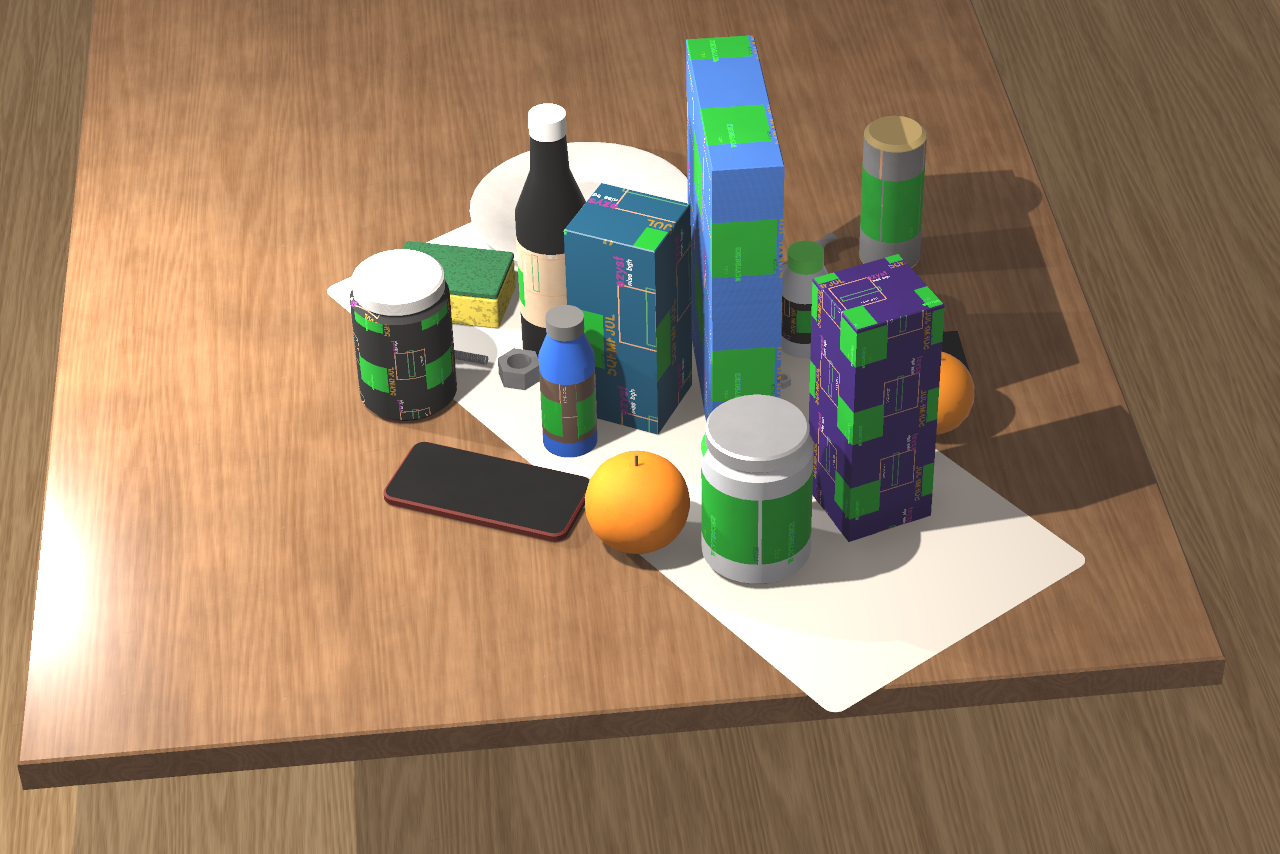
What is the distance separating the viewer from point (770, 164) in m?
2.006

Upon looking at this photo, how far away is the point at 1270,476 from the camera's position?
3.340 meters

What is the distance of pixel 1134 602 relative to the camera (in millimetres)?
2043

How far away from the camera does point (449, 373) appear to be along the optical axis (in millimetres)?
2217

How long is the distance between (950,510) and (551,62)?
0.746m

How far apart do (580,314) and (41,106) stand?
213.0cm

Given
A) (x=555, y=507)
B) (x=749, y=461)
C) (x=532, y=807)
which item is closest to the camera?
(x=749, y=461)

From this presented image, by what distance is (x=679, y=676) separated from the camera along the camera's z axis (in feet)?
6.535

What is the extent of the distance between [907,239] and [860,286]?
1.138ft

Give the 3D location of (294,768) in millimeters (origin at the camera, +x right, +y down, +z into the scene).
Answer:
(-380, 375, 2992)

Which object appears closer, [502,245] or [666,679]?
[666,679]

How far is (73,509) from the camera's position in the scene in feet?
7.050

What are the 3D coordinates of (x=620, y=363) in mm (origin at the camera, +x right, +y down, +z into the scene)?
(-16, -51, 2175)

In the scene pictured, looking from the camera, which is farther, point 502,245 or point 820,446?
point 502,245

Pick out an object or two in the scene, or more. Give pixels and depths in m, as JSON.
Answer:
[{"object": "can", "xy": [892, 189], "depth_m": 2.309}]

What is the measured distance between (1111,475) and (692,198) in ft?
1.314

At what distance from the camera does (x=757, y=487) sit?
1.997m

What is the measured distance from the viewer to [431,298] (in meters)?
2.160
